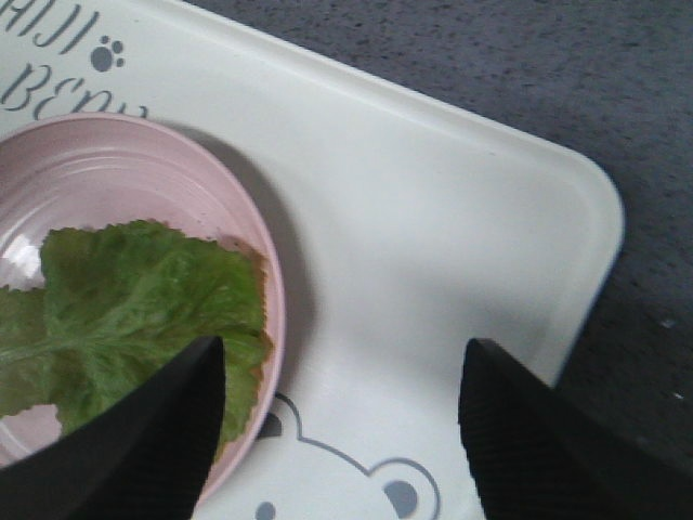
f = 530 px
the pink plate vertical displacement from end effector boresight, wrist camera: Up: 0.7cm
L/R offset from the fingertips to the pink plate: Left: 13.6cm
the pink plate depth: 28.0cm
